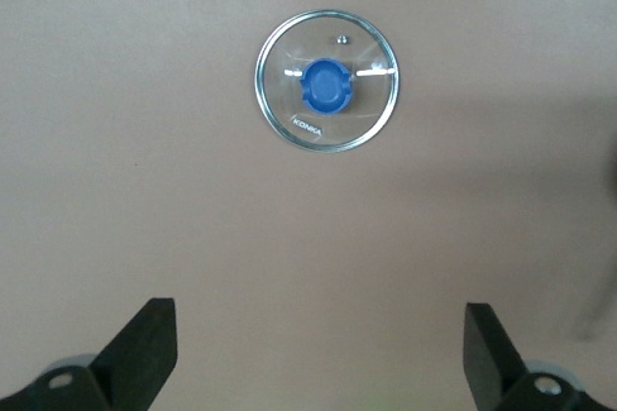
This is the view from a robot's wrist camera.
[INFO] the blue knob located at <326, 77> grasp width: 5.4 centimetres.
